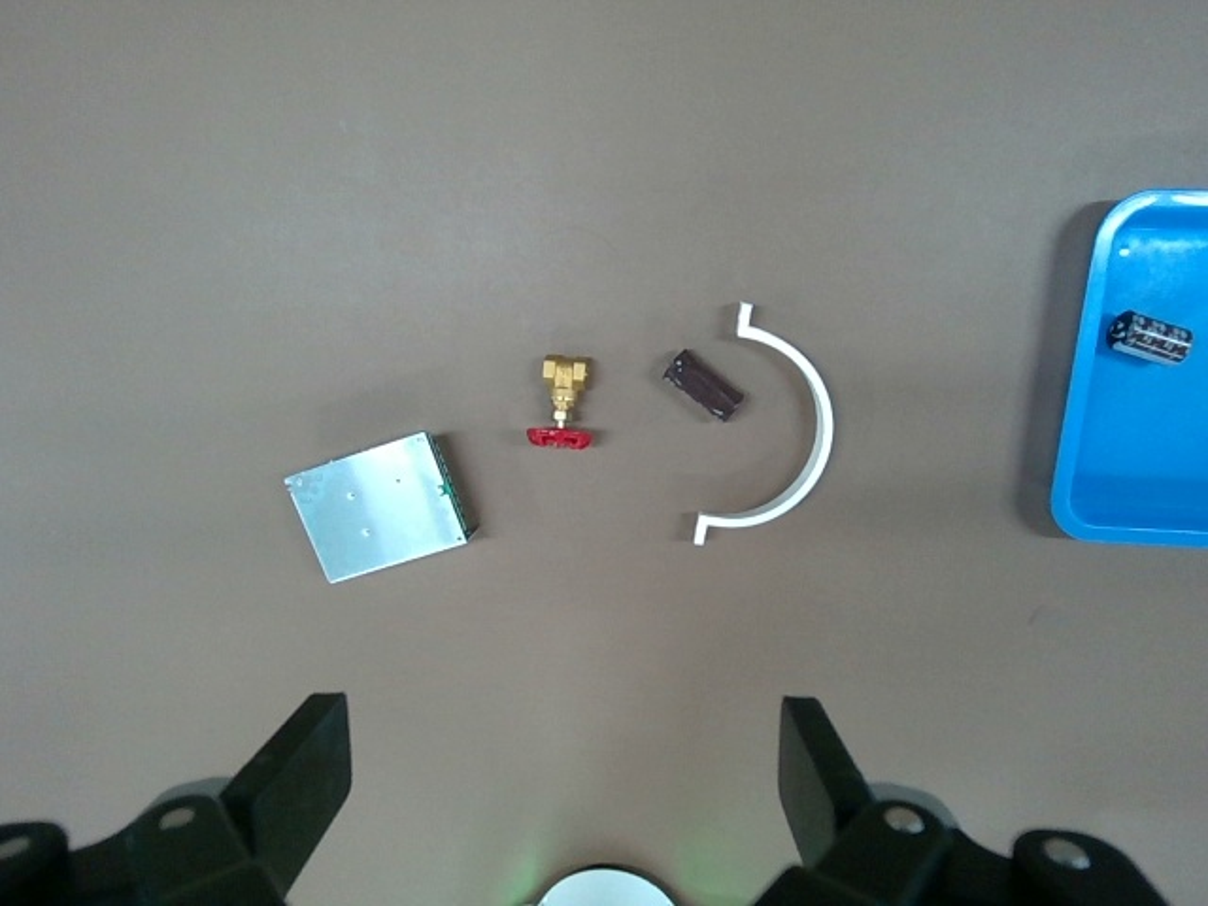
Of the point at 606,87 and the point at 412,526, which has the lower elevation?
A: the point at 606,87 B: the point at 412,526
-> A
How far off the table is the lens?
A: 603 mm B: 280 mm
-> A
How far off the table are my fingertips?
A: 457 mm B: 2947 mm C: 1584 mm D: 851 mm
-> A
